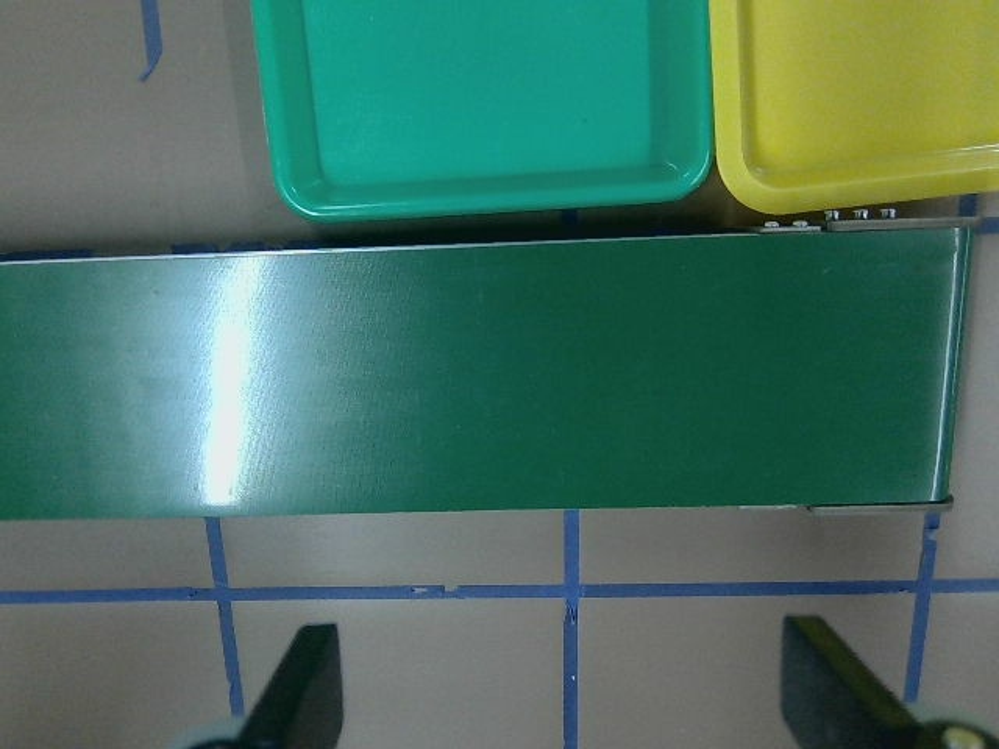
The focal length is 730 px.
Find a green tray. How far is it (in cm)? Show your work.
Pixel: (431, 108)
Edges: (266, 110), (709, 110)
Size in pixels = 709 - 266 = 443 px
True size ≈ 24.9 cm
Depth = focal length × true size / size in pixels = 730 × 24.9 / 443 = 41.0 cm
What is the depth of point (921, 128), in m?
0.42
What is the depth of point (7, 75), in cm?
43.6
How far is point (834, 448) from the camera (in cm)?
39.8
